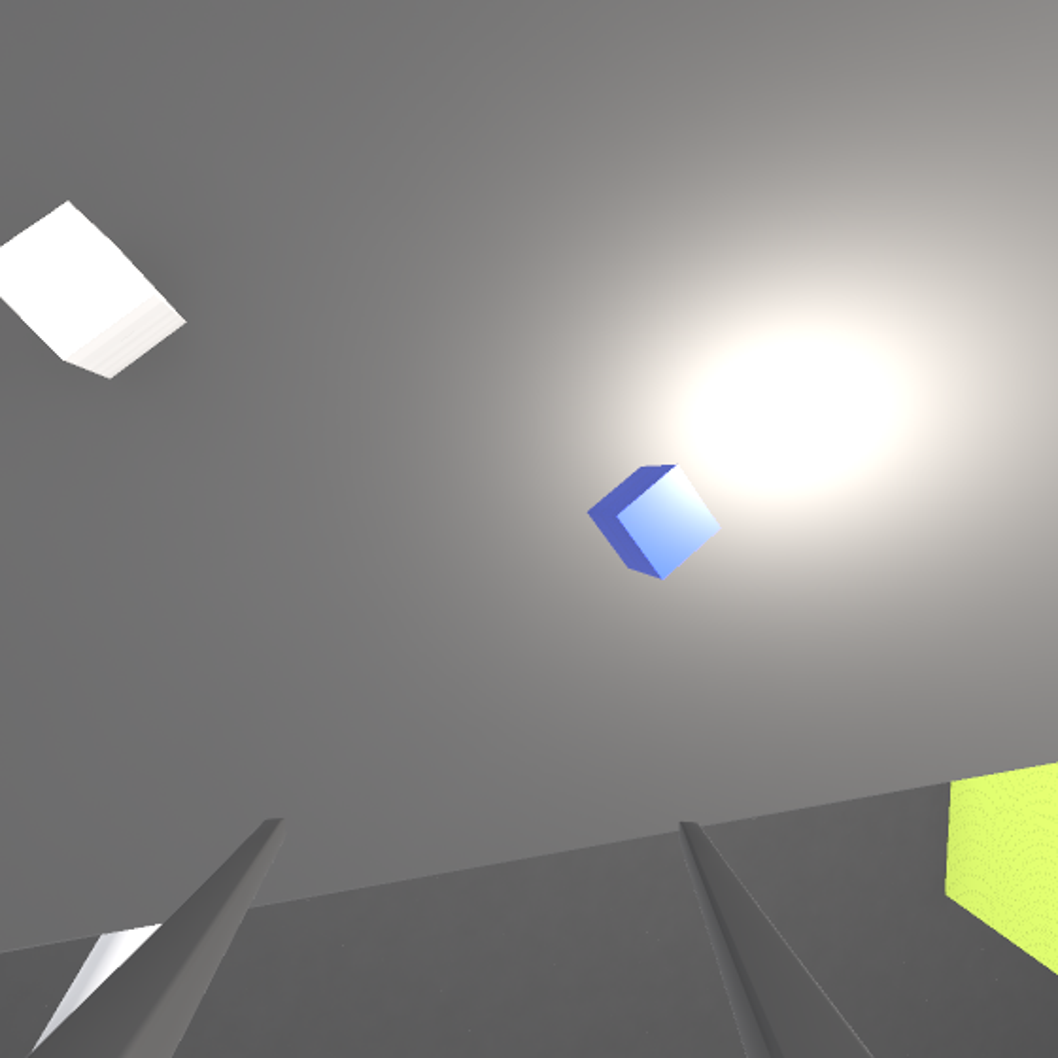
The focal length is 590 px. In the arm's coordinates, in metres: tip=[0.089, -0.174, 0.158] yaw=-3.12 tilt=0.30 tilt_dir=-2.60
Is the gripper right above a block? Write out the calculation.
Block: pixel (84, 293)
Going straight down, the gripper lands at: (444, 711)
Error right in the picture ≈ -0.091 m
Error up in the picture ≈ 0.126 m
Picture right, in the arm's axes = (cos(yaw), sin(yaw)) = (cos(-3.12), sin(-3.12)) = (-1.000, -0.022)
Picture up, in the arm's axes = (-sin(yaw), cos(yaw)) = (0.022, -1.000)
Move = error right × picture right + error up × picture up = -0.091 × (-1.000, -0.022) + 0.126 × (0.022, -1.000) = (0.094, -0.124) m
Target = tip + move = (0.089, -0.174) + (0.094, -0.124) = (0.183, -0.298) m
Length of the move = √(0.094² + (-0.124)²) = 0.156 m
Lined up (within 0.02 m)? 0.156 ≥ 0.02, so no
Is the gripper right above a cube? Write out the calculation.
Cube: pixel (654, 520)
Going straight down, the gripper lands at: (444, 711)
Error right in the picture ≈ 0.065 m
Error up in the picture ≈ 0.069 m
Picture right, in the arm's axes = (cos(yaw), sin(yaw)) = (cos(-3.12), sin(-3.12)) = (-1.000, -0.022)
Picture up, in the arm's axes = (-sin(yaw), cos(yaw)) = (0.022, -1.000)
Move = error right × picture right + error up × picture up = 0.065 × (-1.000, -0.022) + 0.069 × (0.022, -1.000) = (-0.063, -0.070) m
Target = tip + move = (0.089, -0.174) + (-0.063, -0.070) = (0.026, -0.244) m
Length of the move = √((-0.063)² + (-0.070)²) = 0.094 m
Lined up (within 0.02 m)? 0.094 ≥ 0.02, so no
